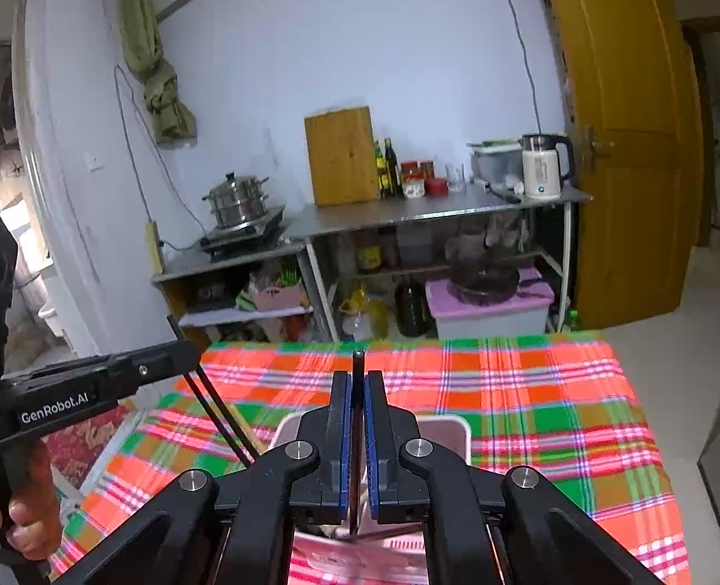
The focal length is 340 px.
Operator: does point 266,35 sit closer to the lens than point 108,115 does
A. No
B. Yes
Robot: A. No
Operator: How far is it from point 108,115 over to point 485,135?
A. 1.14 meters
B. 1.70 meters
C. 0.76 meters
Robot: B. 1.70 meters
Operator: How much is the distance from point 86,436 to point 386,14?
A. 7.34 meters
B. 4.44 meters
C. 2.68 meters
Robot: C. 2.68 meters
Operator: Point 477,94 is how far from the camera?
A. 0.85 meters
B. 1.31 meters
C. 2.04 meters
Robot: B. 1.31 meters
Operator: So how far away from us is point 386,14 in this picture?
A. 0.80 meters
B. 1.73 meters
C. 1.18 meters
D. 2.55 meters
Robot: C. 1.18 meters
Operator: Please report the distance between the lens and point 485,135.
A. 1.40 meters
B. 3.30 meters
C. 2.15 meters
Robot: A. 1.40 meters
